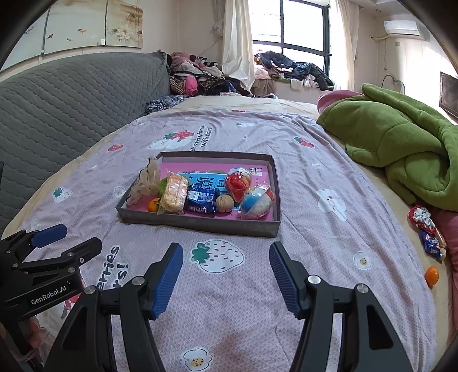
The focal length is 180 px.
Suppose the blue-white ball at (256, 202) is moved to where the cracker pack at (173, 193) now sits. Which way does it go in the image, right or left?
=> left
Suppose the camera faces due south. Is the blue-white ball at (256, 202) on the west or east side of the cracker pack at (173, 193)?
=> west
